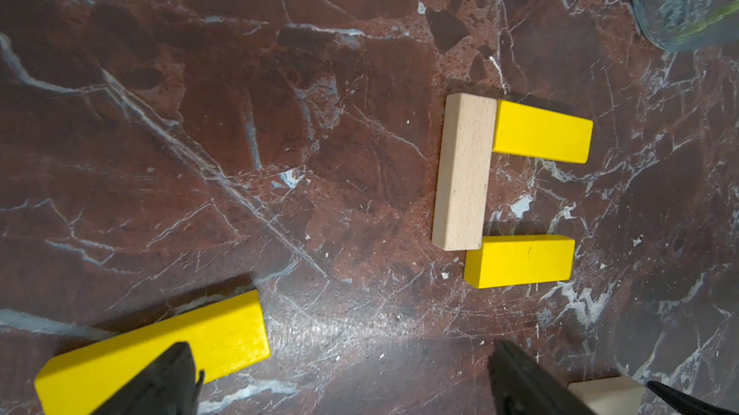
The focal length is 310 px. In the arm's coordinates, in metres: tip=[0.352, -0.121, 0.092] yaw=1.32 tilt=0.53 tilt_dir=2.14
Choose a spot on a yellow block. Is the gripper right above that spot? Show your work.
Yellow block: pixel (222, 330)
Spot straight below the gripper: (288, 267)
Gap right in the image ≈ -0.034 m
Gap up in the image ≈ -0.019 m
Image right, in the arm's axes = (cos(yaw), sin(yaw)) = (cos(1.32), sin(1.32)) = (0.248, 0.969)
Image up, in the arm's axes = (-sin(yaw), cos(yaw)) = (-0.969, 0.248)
Move = gap right · image right + gap up · image up = -0.034 · (0.248, 0.969) + (-0.019) · (-0.969, 0.248) = (0.010, -0.038) m
New position = tip + move = (0.352, -0.121) + (0.010, -0.038) = (0.362, -0.159) m
Distance to move = √(0.010² + (-0.038)²) = 0.039 m
Lined up (within 0.02 m)? 0.039 ≥ 0.02, so no
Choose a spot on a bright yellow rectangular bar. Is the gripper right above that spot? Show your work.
Bright yellow rectangular bar: pixel (533, 132)
Spot straight below the gripper: (288, 267)
Gap right in the image ≈ 0.161 m
Gap up in the image ≈ 0.071 m
Image right, in the arm's axes = (cos(yaw), sin(yaw)) = (cos(1.32), sin(1.32)) = (0.248, 0.969)
Image up, in the arm's axes = (-sin(yaw), cos(yaw)) = (-0.969, 0.248)
Move = gap right · image right + gap up · image up = 0.161 · (0.248, 0.969) + 0.071 · (-0.969, 0.248) = (-0.029, 0.174) m
New position = tip + move = (0.352, -0.121) + (-0.029, 0.174) = (0.323, 0.053) m
Distance to move = √((-0.029)² + 0.174²) = 0.176 m
Lined up (within 0.02 m)? 0.176 ≥ 0.02, so no
